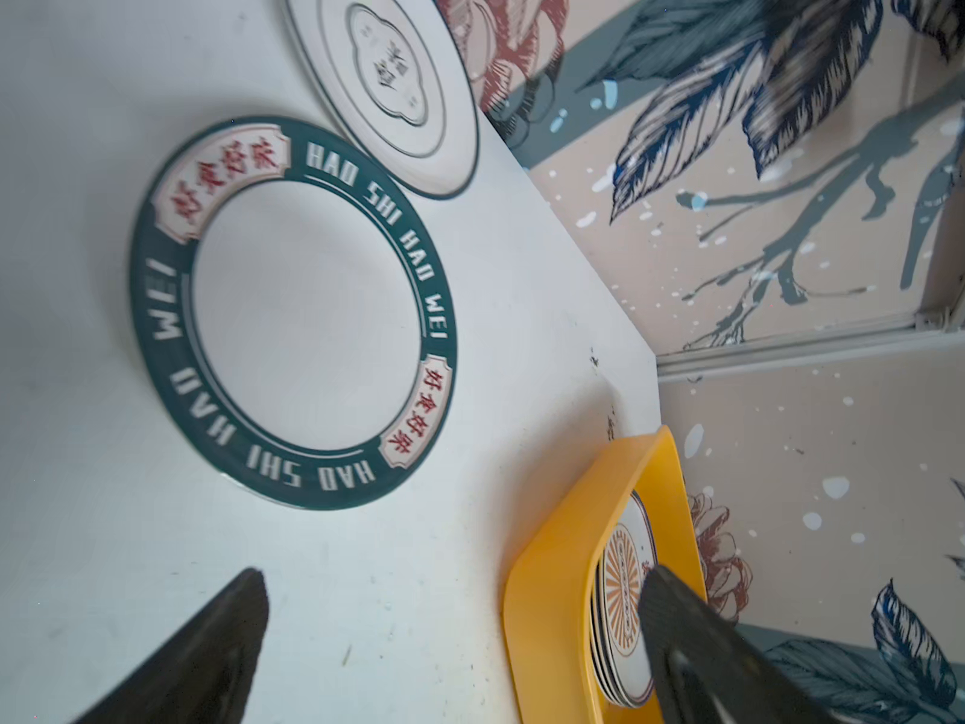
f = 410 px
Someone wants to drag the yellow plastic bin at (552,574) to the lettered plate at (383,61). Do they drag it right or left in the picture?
left
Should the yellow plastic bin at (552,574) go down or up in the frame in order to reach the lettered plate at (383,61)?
up
